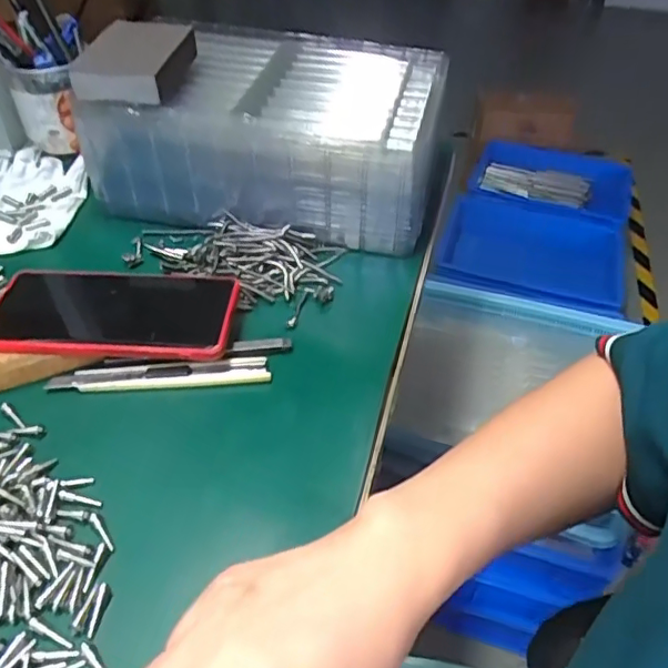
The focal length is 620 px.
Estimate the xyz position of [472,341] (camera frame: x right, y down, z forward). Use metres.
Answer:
(0.182, 0.009, 0.820)

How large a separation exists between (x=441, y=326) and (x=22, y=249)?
0.517 metres

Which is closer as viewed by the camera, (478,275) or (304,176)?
(304,176)

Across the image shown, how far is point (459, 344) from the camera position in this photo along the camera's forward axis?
81.9cm

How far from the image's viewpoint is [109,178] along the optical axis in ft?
1.659

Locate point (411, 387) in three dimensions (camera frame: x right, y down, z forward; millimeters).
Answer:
(96, 67, 781)

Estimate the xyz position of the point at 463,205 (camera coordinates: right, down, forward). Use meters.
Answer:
(0.308, -0.305, 1.488)

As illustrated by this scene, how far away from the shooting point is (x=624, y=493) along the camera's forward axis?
31.1 centimetres

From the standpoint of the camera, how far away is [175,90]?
47.9cm

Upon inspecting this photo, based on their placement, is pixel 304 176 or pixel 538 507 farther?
pixel 304 176

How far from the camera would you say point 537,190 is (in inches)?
64.27

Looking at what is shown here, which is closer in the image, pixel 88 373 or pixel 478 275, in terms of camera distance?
pixel 88 373

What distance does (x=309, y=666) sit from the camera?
0.222m

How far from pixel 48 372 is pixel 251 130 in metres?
0.219

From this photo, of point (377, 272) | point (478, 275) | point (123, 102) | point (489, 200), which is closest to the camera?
point (123, 102)

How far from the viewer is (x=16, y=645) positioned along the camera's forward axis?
28.6 cm

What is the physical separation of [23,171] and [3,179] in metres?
0.018

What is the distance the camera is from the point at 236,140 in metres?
0.458

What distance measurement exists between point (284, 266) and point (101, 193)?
0.170 metres

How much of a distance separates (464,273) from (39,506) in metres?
1.120

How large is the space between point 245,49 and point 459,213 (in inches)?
40.05

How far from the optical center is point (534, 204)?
1520 mm

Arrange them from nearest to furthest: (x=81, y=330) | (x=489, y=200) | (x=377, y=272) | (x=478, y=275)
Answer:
(x=377, y=272), (x=81, y=330), (x=478, y=275), (x=489, y=200)
